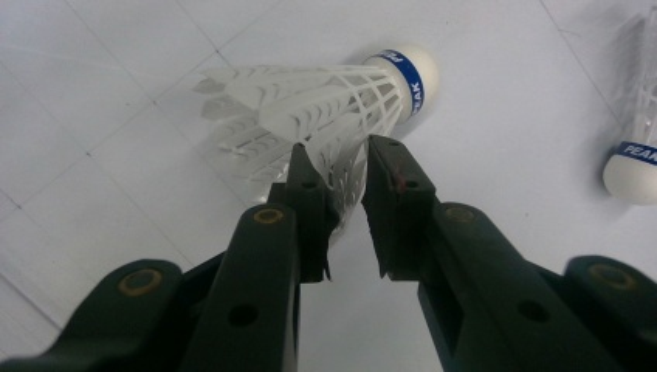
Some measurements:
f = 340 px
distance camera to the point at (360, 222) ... 14.0 centimeters
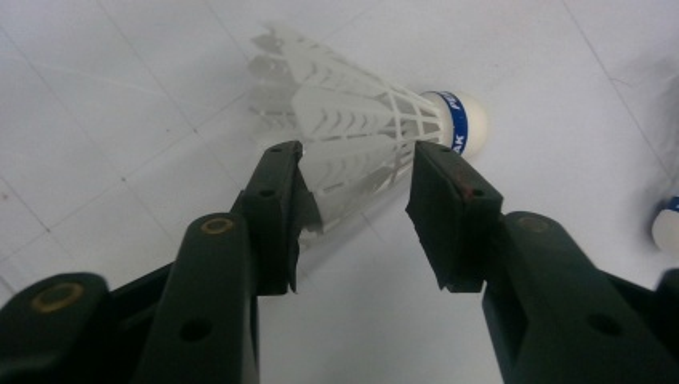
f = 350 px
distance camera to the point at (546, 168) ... 14.7 centimeters
